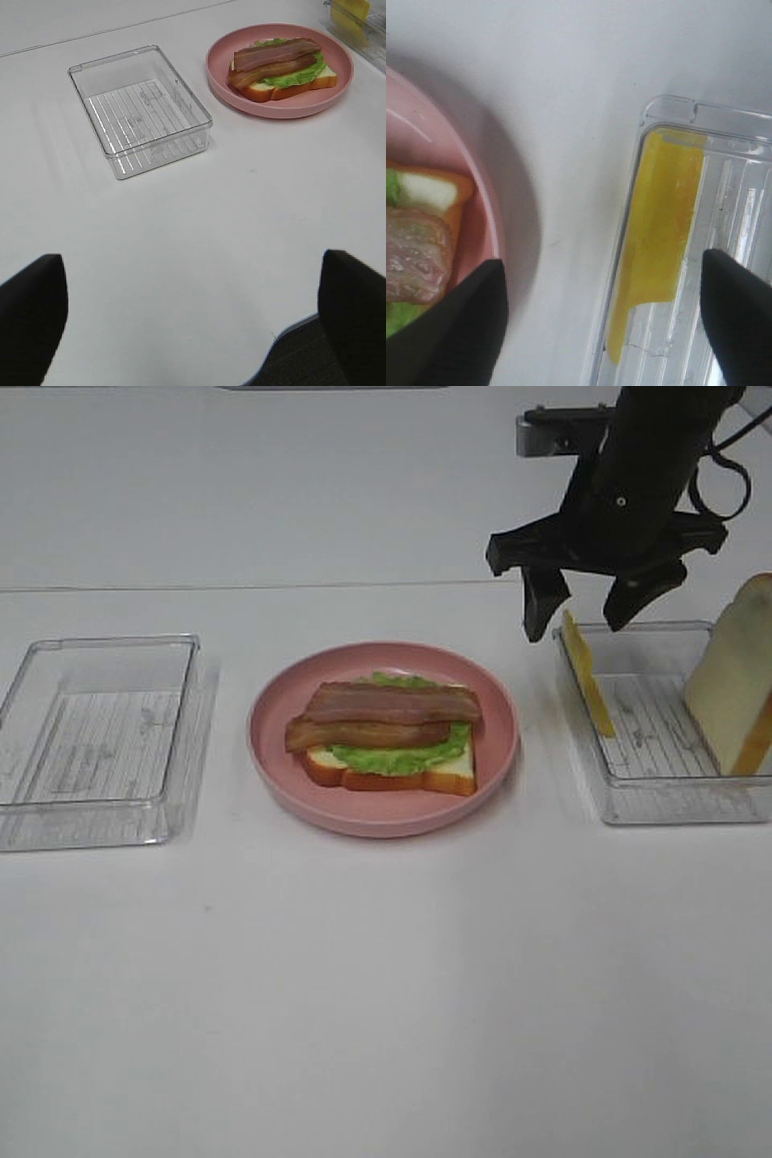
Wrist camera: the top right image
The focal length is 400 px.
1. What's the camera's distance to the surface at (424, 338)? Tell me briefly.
Looks like 8.0 cm.
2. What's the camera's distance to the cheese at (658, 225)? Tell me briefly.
Roughly 20.1 cm.
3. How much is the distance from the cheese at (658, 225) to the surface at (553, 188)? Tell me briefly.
I'd say 5.9 cm.
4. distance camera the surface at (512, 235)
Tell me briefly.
Around 22.1 cm.
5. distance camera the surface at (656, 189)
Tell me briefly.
Depth: 19.7 cm.
